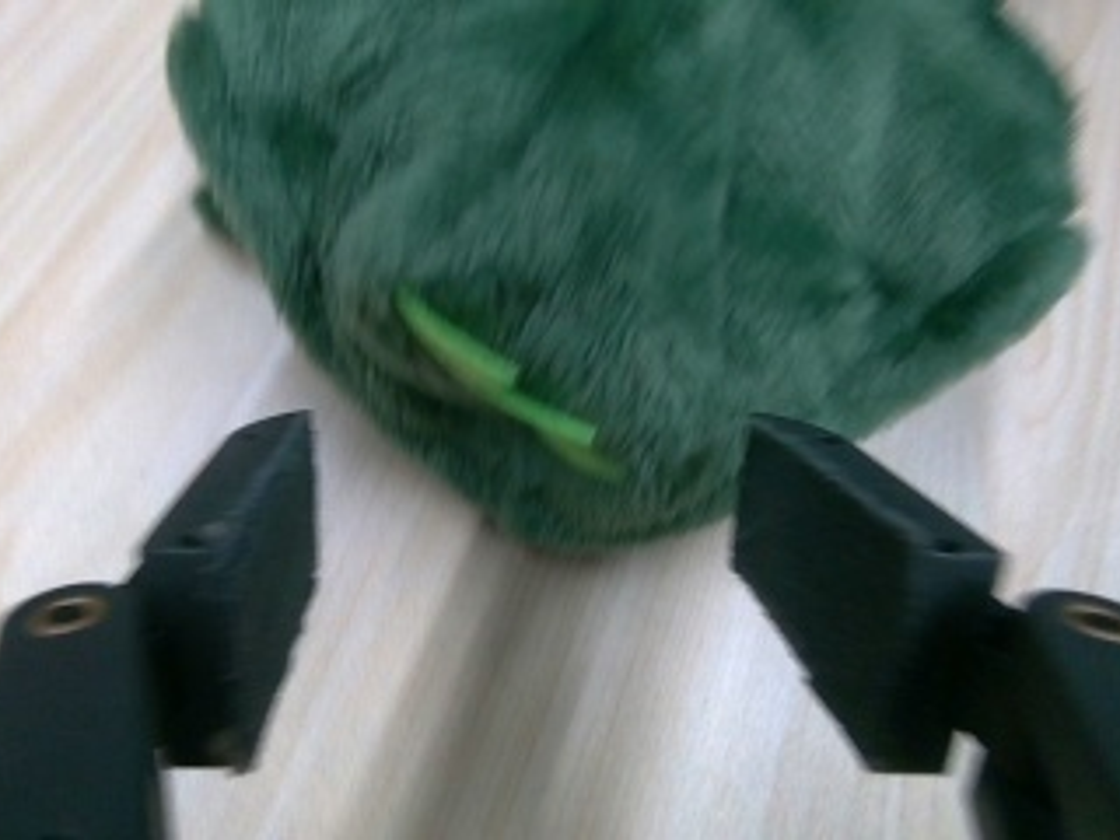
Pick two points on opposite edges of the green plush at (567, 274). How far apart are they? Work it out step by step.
Real span ~ 13.7 cm
Edges: (267, 274), (1072, 274)
Apparent span = 1072 - 267 = 805 px
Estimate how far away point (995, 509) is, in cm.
15.5
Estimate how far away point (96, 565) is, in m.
0.149
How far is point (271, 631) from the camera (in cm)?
7.9
